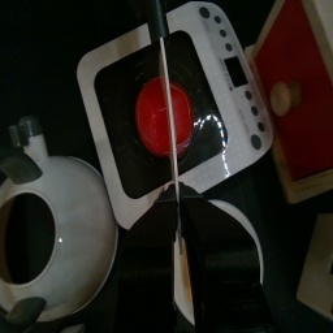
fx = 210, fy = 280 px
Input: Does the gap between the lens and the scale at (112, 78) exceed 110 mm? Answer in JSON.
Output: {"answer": true}
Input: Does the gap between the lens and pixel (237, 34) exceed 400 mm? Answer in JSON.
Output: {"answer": false}
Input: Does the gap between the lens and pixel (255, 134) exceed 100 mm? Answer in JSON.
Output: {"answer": true}
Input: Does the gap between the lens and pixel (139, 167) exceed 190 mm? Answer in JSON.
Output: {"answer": true}
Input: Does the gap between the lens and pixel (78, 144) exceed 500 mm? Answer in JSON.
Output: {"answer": false}
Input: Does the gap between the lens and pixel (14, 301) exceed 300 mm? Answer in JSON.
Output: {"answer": false}
